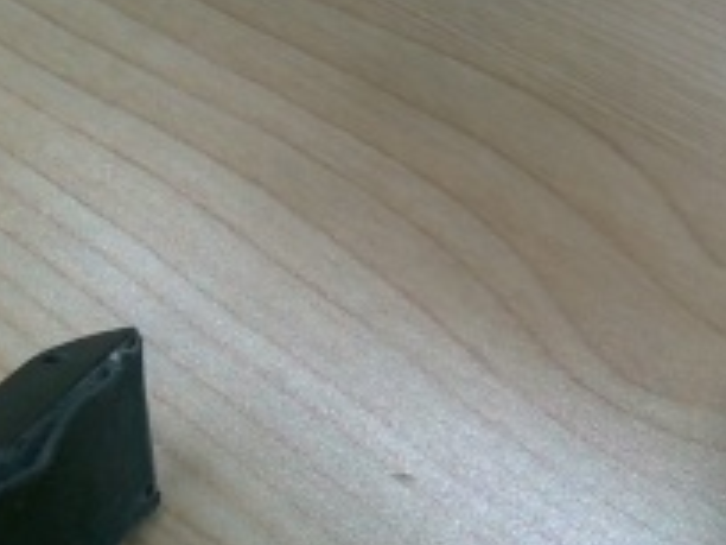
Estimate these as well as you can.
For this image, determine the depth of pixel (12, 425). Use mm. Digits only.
68
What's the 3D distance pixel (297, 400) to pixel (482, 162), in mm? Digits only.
49
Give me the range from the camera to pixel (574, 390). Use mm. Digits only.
104
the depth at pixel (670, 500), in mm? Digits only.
95
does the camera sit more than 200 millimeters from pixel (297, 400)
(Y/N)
N
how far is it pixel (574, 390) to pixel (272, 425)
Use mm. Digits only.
42
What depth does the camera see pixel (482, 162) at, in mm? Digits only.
126
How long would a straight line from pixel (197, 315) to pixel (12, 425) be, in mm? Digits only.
47
